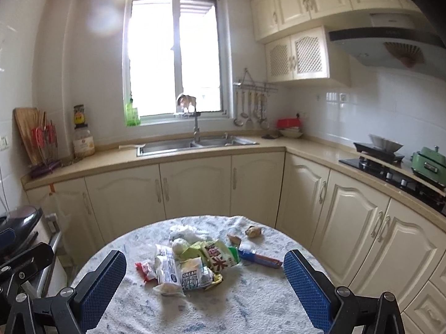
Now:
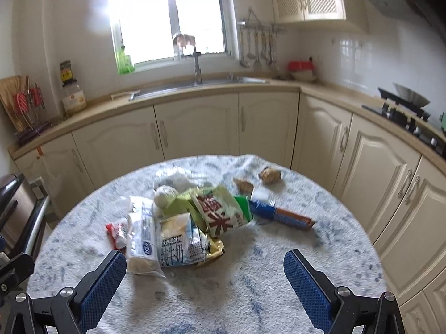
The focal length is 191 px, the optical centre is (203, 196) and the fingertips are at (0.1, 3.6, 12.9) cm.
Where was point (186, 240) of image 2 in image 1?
[199, 273]
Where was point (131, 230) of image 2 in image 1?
[161, 266]
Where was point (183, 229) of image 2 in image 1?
[197, 267]
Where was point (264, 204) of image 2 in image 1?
[248, 252]
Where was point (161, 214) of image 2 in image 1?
[177, 258]
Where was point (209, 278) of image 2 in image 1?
[213, 297]
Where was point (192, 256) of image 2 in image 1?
[204, 282]
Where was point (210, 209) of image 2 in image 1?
[213, 255]
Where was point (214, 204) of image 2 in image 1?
[215, 252]
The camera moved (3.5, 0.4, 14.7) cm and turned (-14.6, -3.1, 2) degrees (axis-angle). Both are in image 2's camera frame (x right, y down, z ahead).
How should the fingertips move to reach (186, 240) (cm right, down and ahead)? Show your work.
Match in image 1: (199, 273)
Lens distortion: small
Without the rotation = (199, 273) rotated by (14.6, 3.1, -2) degrees = (211, 221)
Shift in x = 211 - 186 = 25 px
Pixels from centre = 211 - 203 = 8 px
Depth = (focal length × move right - pixels from centre × move ahead) / shift = (191 × 3.5 - 8 × 14.7) / 25 = (668.5 - 117.6) / 25 = 550.9 / 25 = 22.0 cm
Right of the camera = (x - centre x) × depth / focal length = (186 - 203) × 22.0 / 191 = -2.0 cm
Down from the camera = (y - centre y) × depth / focal length = (240 - 196) × 22.0 / 191 = 5.1 cm
Offset = (right, down, depth) - fingertips = (-2.0, 5.1, 22.0) - (0.1, 3.6, 12.9) = (-2.1, 1.5, 9.1) cm
Between the fingers? no
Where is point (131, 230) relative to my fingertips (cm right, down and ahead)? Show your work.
Match in image 1: (161, 266)
Lens distortion: small
Without the rotation = (161, 266) rotated by (14.6, 3.1, -2) degrees = (175, 215)
Shift in x = 175 - 131 = 44 px
Pixels from centre = 175 - 203 = -28 px
Depth = (focal length × move right - pixels from centre × move ahead) / shift = (191 × 3.5 - (-28) × 14.7) / 44 = (668.5 - (-411.6)) / 44 = 1080.1 / 44 = 24.5 cm
Right of the camera ≈ -9.9 cm
Down from the camera ≈ 4.6 cm
Offset = (right, down, depth) - fingertips = (-9.9, 4.6, 24.5) - (0.1, 3.6, 12.9) = (-10.0, 1.0, 11.6) cm
Between the fingers? no
